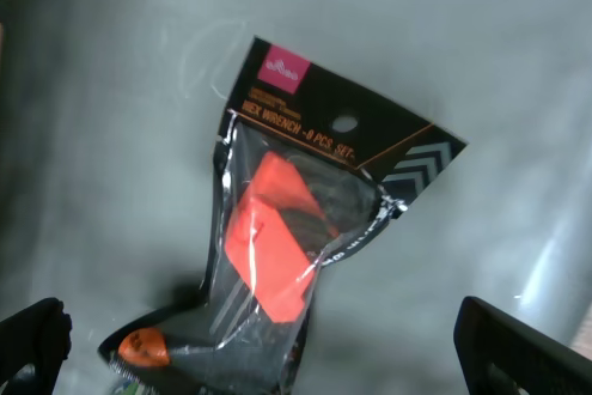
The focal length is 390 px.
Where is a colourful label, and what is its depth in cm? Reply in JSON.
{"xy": [284, 66], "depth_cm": 13.1}
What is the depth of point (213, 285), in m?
0.148
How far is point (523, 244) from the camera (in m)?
0.157
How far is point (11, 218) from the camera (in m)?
0.153
